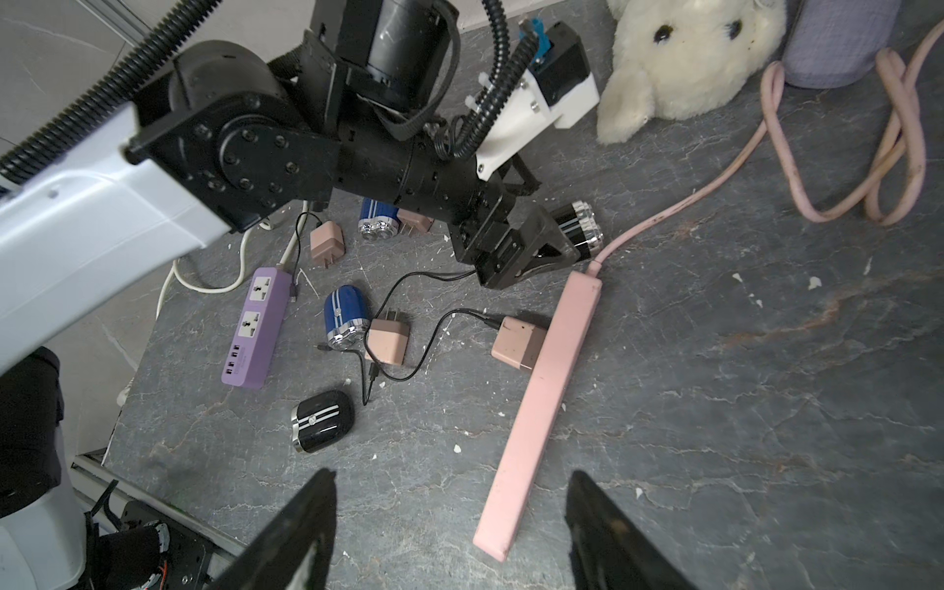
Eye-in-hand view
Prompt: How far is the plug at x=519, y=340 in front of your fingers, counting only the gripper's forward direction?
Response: 19.7 centimetres

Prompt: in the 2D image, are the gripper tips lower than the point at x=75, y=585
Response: No

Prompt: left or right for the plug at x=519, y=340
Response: Right

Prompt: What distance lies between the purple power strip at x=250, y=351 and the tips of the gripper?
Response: 44.2 centimetres

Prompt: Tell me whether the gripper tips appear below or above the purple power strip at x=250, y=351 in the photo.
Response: Below

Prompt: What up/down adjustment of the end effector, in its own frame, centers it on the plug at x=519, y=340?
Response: Down by 8.6 centimetres

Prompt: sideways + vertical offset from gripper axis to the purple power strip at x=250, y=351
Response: Left by 27.6 centimetres, then down by 17.2 centimetres

